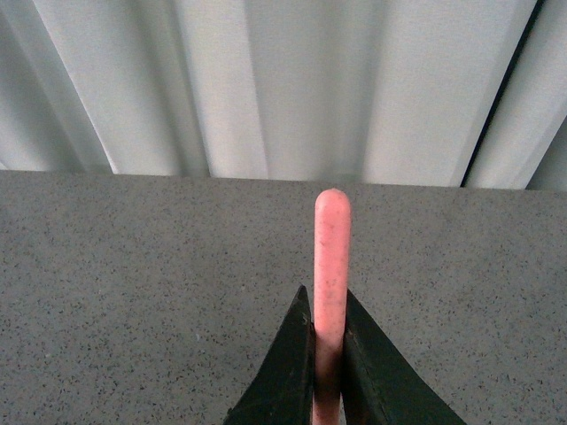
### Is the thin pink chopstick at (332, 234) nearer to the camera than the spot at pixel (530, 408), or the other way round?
the thin pink chopstick at (332, 234)

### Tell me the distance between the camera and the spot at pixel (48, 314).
11.8 inches

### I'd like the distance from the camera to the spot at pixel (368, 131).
15.3 inches

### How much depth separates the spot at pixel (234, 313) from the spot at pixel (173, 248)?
2.2 inches

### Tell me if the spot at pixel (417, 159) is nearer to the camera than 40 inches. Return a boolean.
true

